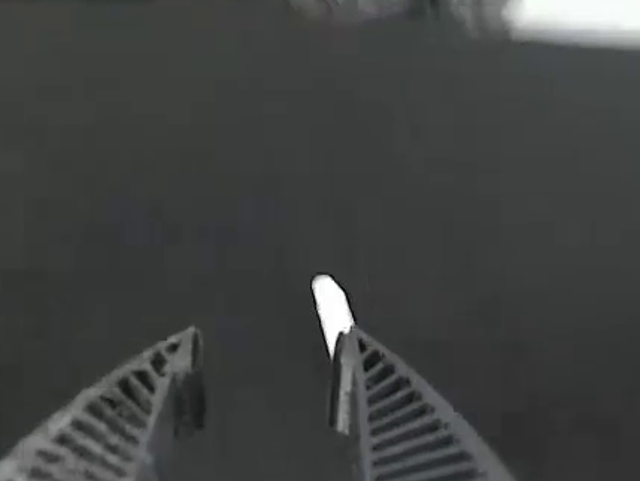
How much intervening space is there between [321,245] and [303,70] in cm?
12.7

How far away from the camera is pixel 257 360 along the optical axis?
307 mm

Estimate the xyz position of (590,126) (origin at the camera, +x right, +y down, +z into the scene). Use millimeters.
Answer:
(154, -65, 406)

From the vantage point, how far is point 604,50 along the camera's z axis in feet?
1.46

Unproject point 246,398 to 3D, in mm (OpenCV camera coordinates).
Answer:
(-32, 69, 297)

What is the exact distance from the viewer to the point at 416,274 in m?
0.34

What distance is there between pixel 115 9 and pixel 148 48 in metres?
0.04

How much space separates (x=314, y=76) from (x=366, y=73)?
0.105ft

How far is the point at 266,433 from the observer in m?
0.29

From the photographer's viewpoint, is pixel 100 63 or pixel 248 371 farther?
pixel 100 63

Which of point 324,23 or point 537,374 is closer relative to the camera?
point 537,374

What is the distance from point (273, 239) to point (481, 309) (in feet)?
0.35

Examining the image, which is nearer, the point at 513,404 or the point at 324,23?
the point at 513,404

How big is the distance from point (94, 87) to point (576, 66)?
293mm

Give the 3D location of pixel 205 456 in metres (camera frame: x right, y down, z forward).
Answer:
(-0.048, 0.090, 0.281)

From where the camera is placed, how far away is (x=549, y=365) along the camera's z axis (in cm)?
32.1

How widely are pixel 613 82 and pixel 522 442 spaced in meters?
0.24

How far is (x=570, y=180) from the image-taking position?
383mm

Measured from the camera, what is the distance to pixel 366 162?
1.237ft

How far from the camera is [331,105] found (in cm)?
39.9

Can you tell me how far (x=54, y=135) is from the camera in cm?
36.7
